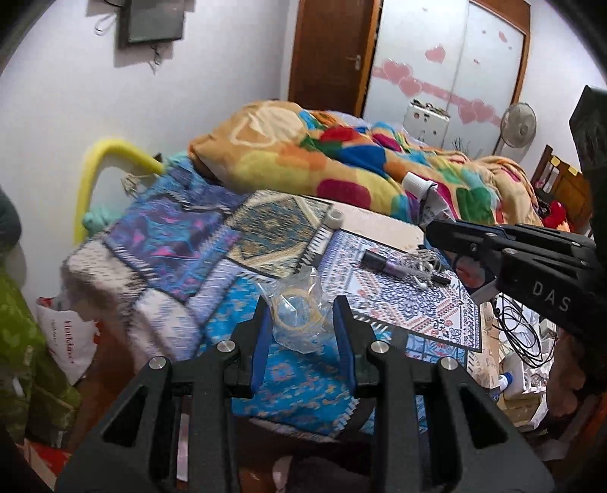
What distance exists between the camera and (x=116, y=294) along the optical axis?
0.258m

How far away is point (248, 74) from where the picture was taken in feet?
5.404

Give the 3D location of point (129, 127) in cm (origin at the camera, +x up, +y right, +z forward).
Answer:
(58.4, -86.9, 80.7)

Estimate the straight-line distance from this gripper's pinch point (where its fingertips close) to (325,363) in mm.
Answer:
209

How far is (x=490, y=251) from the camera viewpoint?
0.086m

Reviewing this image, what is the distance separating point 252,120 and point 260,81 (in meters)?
1.759

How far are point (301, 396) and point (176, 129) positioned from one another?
1.499 m

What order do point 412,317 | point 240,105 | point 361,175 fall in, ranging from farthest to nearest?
point 240,105, point 361,175, point 412,317

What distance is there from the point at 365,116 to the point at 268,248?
2.010m

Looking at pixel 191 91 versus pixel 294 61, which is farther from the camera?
pixel 294 61

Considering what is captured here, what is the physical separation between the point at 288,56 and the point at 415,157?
8.231 feet

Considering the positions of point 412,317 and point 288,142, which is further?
point 288,142

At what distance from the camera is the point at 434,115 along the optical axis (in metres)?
1.389

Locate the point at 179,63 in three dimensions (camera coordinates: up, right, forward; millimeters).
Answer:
(1063, -730, 899)

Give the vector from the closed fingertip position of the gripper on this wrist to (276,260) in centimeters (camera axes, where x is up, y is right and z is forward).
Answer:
(0.8, -4.6, 26.1)

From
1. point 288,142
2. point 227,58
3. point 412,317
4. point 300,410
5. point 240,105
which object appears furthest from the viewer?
point 240,105

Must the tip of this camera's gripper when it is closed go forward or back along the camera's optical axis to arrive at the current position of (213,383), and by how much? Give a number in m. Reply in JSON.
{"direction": "back", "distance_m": 0.074}

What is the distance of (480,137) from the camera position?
1.612m

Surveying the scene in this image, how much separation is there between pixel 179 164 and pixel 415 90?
203.9 centimetres

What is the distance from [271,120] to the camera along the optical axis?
68.6cm

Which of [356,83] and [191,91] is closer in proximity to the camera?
[191,91]

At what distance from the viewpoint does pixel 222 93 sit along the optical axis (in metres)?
1.442

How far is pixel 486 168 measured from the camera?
2.125 feet

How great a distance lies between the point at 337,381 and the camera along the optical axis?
0.970 feet

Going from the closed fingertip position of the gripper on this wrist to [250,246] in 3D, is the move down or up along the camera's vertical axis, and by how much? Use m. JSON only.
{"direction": "up", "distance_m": 0.032}

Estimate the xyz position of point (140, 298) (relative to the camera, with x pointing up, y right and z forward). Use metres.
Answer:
(-0.077, -0.235, 0.269)

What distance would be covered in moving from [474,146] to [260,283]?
8.007 feet
